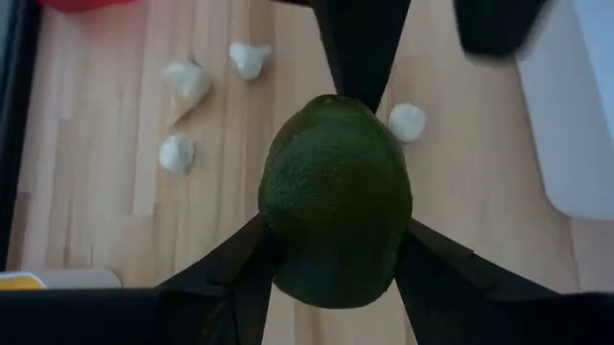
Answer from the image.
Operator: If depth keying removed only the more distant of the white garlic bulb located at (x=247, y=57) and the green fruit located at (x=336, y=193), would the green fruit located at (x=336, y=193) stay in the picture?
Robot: yes
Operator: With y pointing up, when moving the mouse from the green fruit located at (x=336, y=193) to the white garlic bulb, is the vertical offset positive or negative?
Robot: positive
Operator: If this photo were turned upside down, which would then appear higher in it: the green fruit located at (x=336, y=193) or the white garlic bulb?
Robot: the green fruit
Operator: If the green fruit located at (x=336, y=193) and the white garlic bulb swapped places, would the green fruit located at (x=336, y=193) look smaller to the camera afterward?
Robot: yes
